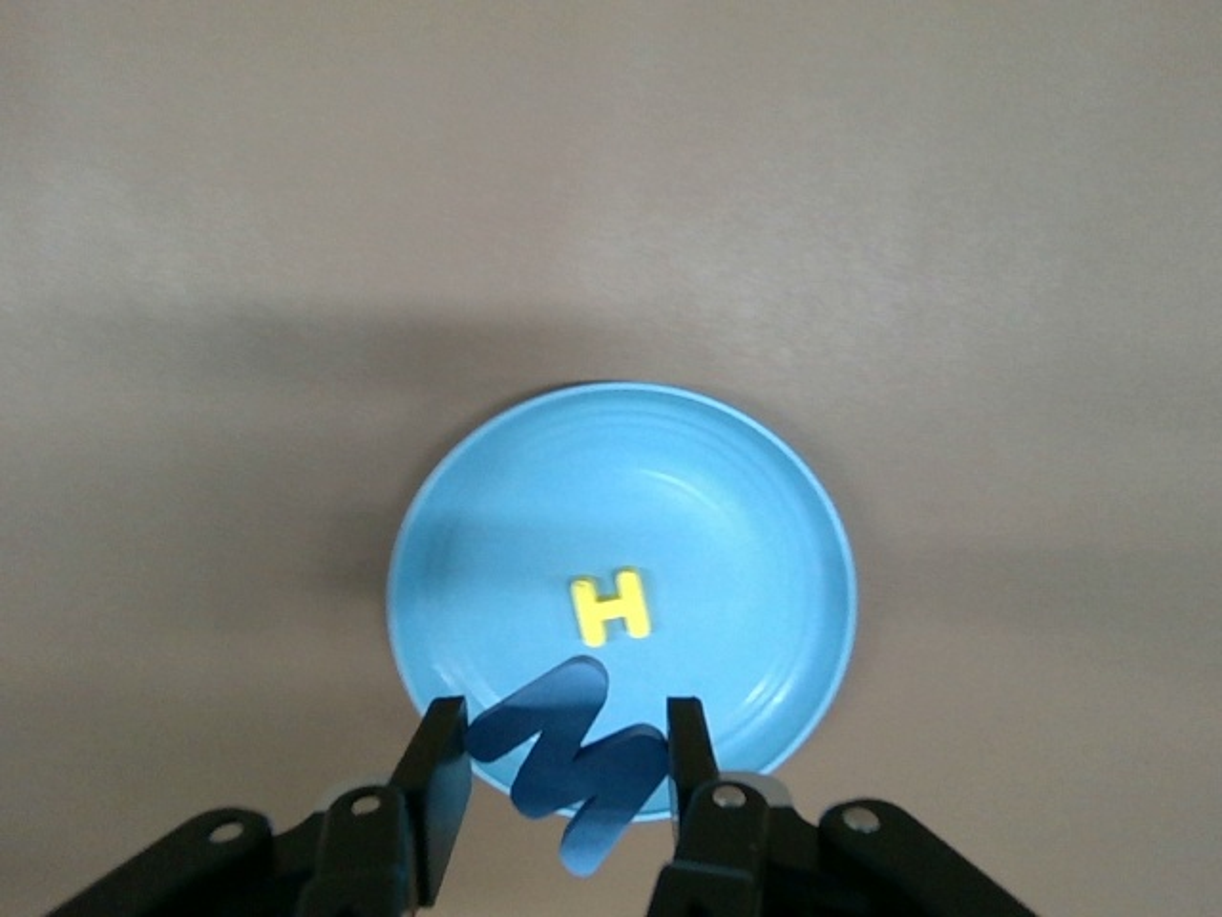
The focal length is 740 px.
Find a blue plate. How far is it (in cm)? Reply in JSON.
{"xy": [592, 482], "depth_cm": 32.2}
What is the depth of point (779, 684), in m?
0.334
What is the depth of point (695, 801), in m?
0.115
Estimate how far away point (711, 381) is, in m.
0.321
